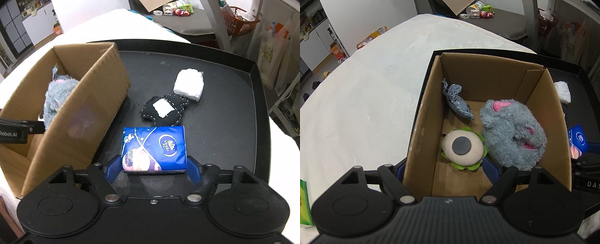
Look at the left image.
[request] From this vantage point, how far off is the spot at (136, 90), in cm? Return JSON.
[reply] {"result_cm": 23.2}
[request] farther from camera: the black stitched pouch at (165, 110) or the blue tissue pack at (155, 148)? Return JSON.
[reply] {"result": "black stitched pouch"}
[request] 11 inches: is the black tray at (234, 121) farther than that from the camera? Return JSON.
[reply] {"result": false}
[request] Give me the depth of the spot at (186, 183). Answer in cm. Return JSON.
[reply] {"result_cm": 15.6}
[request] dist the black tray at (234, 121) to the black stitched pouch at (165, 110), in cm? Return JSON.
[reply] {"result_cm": 10.9}
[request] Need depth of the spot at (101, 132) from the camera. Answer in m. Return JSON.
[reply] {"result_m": 0.165}
